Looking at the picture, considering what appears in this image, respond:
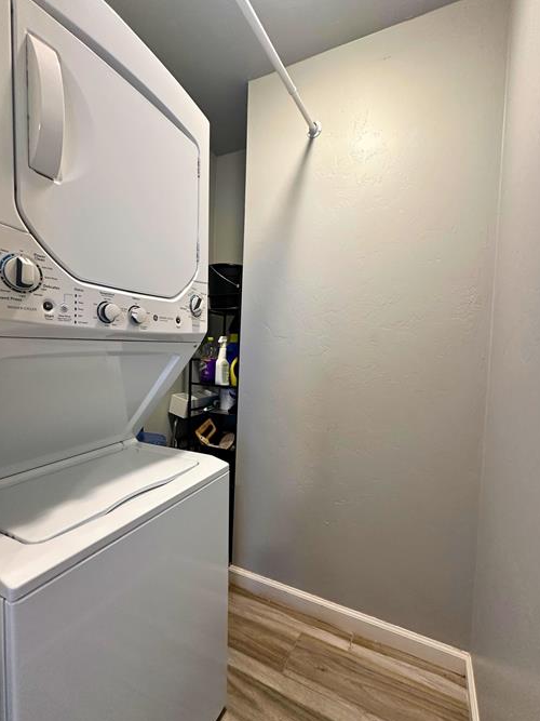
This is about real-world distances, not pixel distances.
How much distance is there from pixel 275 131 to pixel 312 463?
6.12ft

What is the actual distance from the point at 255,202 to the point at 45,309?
1513mm

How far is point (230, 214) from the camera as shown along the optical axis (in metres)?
2.57

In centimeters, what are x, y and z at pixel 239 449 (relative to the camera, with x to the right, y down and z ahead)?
(-19, 54, 200)

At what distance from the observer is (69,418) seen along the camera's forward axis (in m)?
1.03

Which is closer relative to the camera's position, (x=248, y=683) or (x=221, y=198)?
(x=248, y=683)

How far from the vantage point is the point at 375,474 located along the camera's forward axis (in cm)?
164

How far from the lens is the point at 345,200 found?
1687 millimetres

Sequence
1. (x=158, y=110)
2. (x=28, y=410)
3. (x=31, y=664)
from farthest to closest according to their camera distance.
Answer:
(x=158, y=110)
(x=28, y=410)
(x=31, y=664)

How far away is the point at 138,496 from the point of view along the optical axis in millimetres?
927

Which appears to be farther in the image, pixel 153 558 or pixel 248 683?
pixel 248 683

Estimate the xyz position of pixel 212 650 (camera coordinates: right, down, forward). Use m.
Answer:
(-0.20, 1.01, 1.14)

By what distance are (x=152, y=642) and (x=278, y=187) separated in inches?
80.0

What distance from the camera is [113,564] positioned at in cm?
77

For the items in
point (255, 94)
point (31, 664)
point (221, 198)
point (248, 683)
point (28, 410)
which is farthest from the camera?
point (221, 198)

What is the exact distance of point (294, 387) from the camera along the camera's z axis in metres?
1.84

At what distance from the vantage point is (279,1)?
1.46m

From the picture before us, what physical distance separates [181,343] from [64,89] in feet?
2.44

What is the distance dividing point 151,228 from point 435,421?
4.65 ft

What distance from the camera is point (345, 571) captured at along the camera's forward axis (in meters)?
1.72

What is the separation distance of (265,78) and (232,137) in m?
0.60

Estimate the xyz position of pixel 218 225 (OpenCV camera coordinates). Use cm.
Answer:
(-41, -107, 263)

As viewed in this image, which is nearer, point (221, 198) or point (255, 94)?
point (255, 94)
